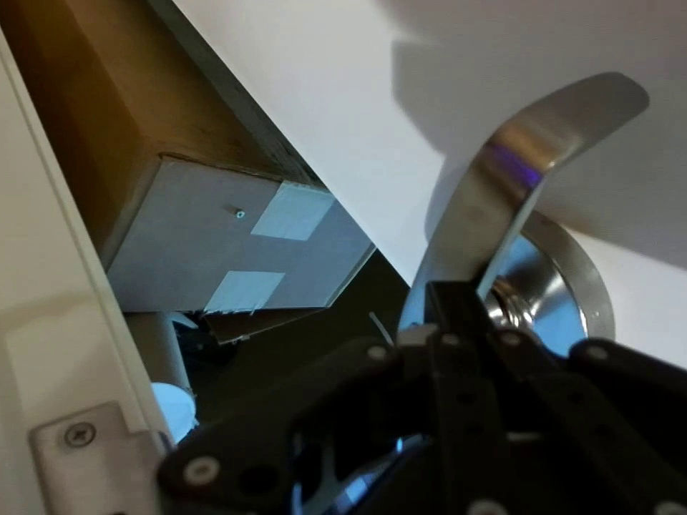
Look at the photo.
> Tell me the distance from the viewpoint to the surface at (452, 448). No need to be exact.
8 cm
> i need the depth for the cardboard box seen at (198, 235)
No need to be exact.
44 cm
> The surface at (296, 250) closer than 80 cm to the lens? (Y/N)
Y
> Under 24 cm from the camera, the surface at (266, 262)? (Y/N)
N
